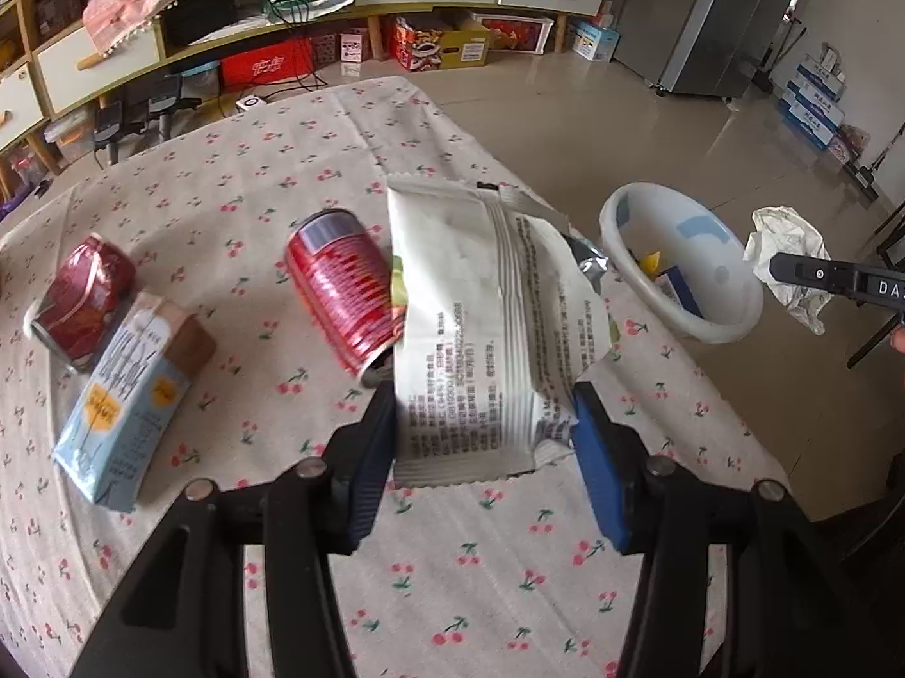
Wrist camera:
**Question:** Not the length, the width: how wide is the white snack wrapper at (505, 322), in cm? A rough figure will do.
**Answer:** 6

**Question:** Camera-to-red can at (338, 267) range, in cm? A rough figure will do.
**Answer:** 18

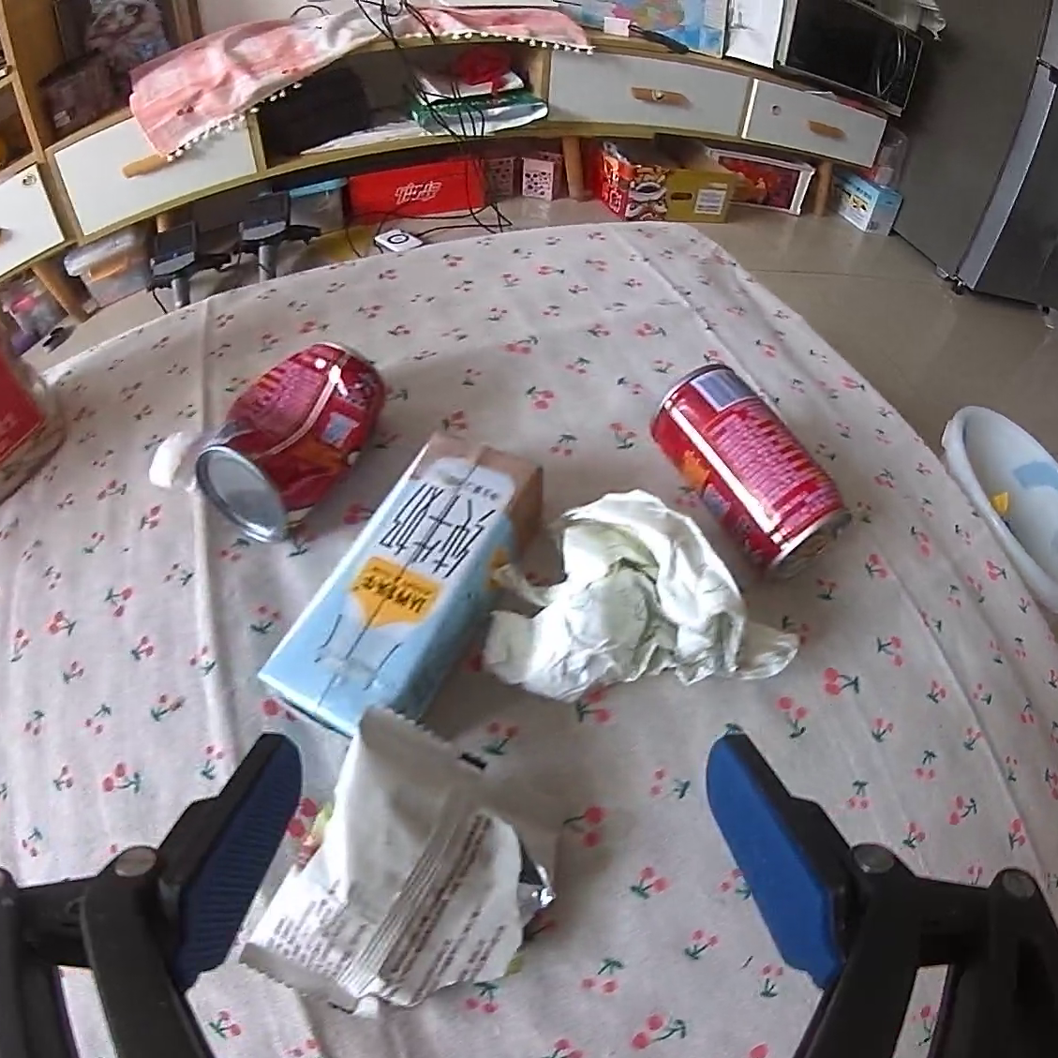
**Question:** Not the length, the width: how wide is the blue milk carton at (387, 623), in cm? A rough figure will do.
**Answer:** 5

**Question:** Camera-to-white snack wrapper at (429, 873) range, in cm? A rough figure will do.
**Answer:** 15

